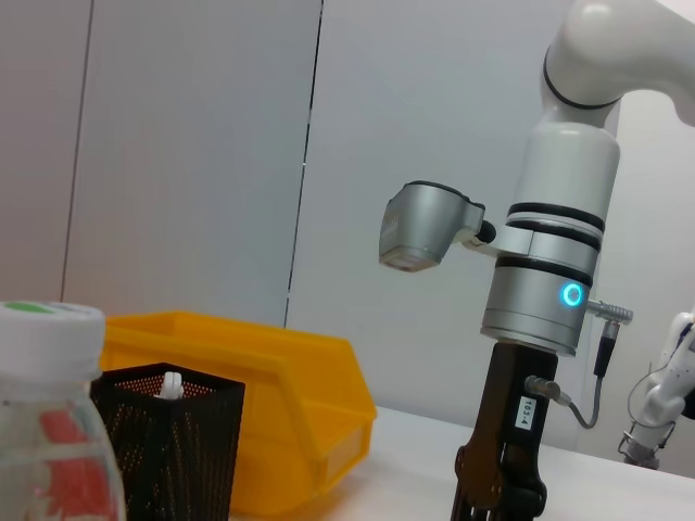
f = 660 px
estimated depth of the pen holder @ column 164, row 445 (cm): 36.9
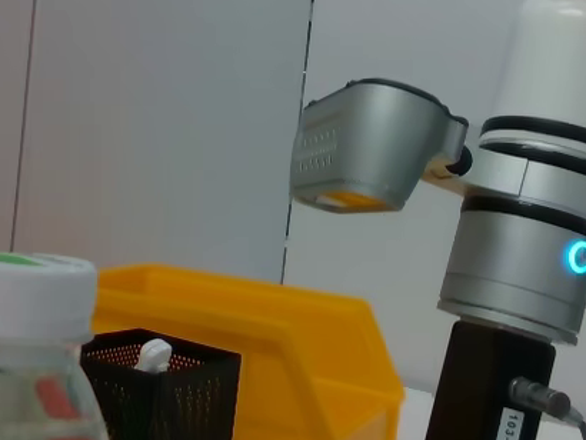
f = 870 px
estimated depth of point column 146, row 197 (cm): 73.3
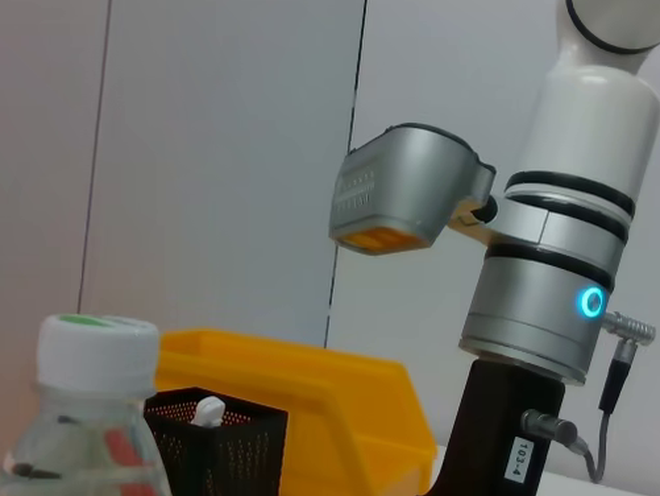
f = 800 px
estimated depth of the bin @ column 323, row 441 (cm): 49.4
